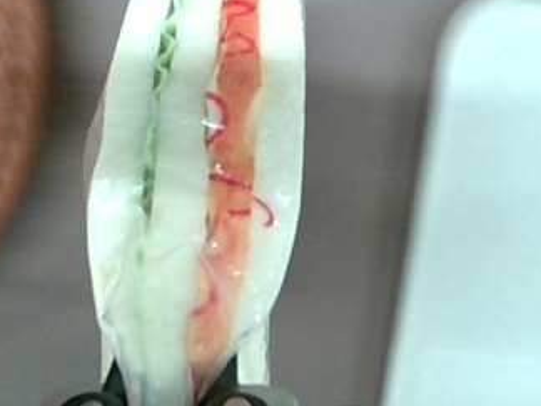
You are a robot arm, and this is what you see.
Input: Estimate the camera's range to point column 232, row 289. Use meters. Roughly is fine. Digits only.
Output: 0.14
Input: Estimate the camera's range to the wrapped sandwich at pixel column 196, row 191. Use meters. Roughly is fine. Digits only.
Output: 0.14
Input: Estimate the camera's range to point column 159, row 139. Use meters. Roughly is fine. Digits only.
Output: 0.15
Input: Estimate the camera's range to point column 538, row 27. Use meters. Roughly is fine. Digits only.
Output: 0.29
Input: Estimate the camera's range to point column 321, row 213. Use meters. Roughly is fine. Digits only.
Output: 0.32
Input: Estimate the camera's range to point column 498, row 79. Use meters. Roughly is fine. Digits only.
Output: 0.30
